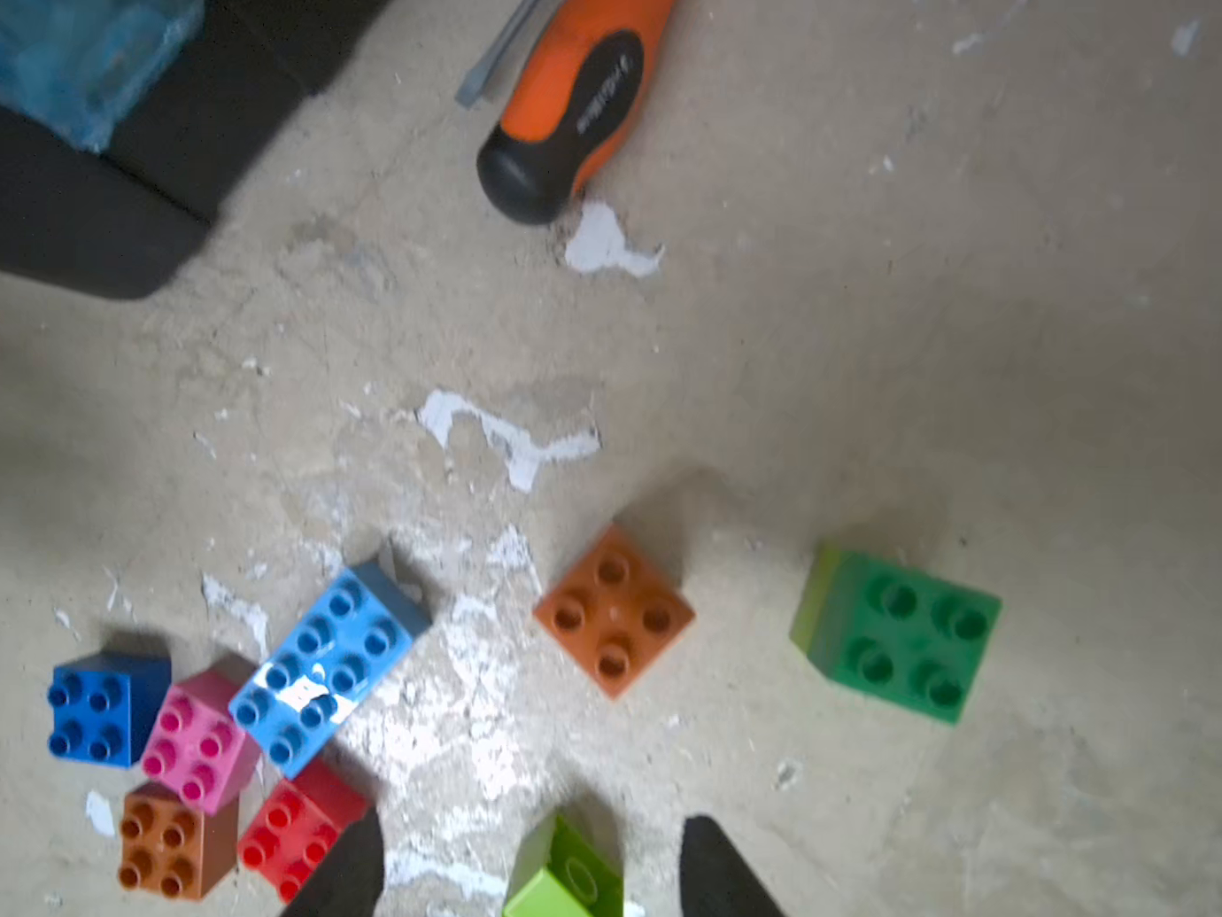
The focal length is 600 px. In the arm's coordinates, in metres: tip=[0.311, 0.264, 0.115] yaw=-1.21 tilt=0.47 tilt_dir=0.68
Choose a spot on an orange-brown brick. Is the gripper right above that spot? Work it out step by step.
Orange-brown brick: at (613, 609)
Going straight down, the gripper lands at: (578, 669)
Gap right in the image: about 0.012 m
Gap up in the image: about 0.025 m
Image right, in the arm's axes = (cos(yaw), sin(yaw)) = (cos(-1.21), sin(-1.21)) = (0.353, -0.936)
Image up, in the arm's axes = (-sin(yaw), cos(yaw)) = (0.936, 0.353)
Move = gap right * image right + gap up * image up = 0.012 * (0.353, -0.936) + 0.025 * (0.936, 0.353) = (0.028, -0.002) m
New position = tip + move = (0.311, 0.264) + (0.028, -0.002) = (0.339, 0.262) m
Distance to move = sqrt(0.028^2 + (-0.002)^2) = 0.028 m
Lined up (within 0.02 m)? 0.028 >= 0.02, so no
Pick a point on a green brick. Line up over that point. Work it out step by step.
Green brick: at (899, 633)
Going straight down, the gripper lands at: (578, 669)
Gap right in the image: about 0.081 m
Gap up in the image: about 0.023 m
Image right, in the arm's axes = (cos(yaw), sin(yaw)) = (cos(-1.21), sin(-1.21)) = (0.353, -0.936)
Image up, in the arm's axes = (-sin(yaw), cos(yaw)) = (0.936, 0.353)
Move = gap right * image right + gap up * image up = 0.081 * (0.353, -0.936) + 0.023 * (0.936, 0.353) = (0.050, -0.068) m
New position = tip + move = (0.311, 0.264) + (0.050, -0.068) = (0.361, 0.196) m
Distance to move = sqrt(0.050^2 + (-0.068)^2) = 0.084 m
Lined up before the move (within 0.02 m)? 0.084 >= 0.02, so no
